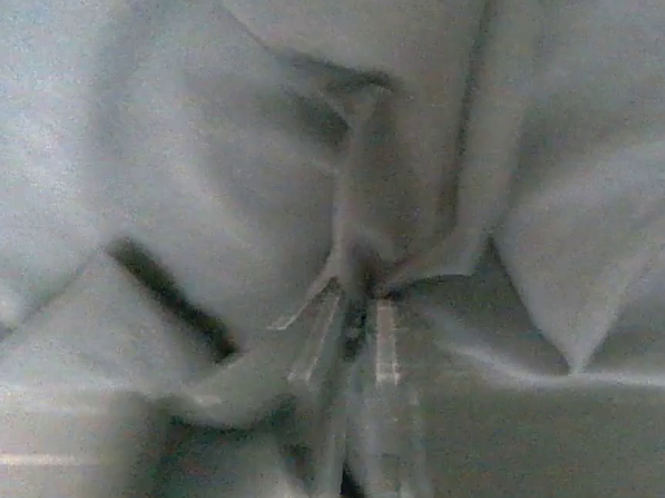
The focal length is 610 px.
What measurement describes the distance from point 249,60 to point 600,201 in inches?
3.50

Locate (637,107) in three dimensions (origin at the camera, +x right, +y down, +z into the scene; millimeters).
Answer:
(66, -31, 124)

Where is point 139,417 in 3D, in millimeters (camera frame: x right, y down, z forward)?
(-20, 17, 65)

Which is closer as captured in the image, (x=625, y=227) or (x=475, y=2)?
(x=475, y=2)

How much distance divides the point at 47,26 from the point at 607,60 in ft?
0.407

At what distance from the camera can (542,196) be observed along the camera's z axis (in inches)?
5.52

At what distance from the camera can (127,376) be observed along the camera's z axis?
0.205 metres

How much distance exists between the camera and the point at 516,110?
128 millimetres

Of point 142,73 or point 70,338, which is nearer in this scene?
point 142,73

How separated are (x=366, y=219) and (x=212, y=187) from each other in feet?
0.134

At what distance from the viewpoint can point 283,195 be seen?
15.5 centimetres

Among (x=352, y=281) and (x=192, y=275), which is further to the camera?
(x=192, y=275)

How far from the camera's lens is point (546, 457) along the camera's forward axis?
4.6 centimetres

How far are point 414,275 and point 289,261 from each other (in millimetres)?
36

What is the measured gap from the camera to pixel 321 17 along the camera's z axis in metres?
0.127

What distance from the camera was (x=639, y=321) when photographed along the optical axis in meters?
0.158

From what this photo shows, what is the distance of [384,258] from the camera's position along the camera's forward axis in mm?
153
